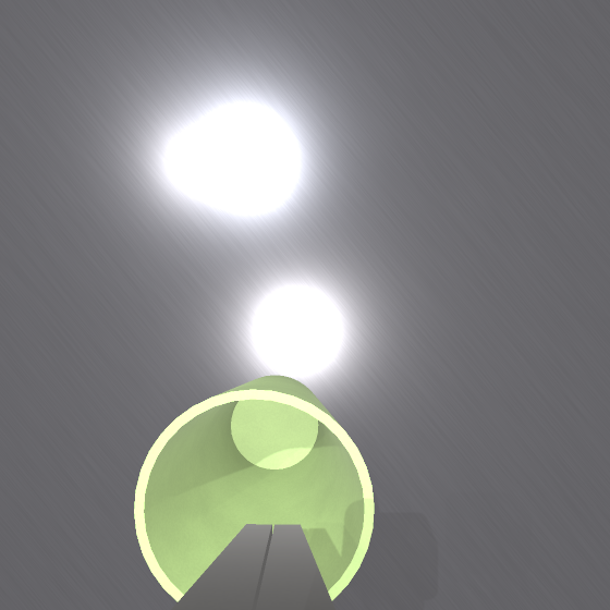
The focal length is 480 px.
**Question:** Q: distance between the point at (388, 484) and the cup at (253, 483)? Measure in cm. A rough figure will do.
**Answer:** About 7cm, straight-line.

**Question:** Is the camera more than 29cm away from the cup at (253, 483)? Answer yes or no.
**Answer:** No.

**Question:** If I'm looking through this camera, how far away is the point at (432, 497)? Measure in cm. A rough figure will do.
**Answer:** Its depth is about 25cm.

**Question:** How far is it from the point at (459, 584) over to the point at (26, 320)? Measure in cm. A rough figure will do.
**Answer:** Best guess: 27cm.

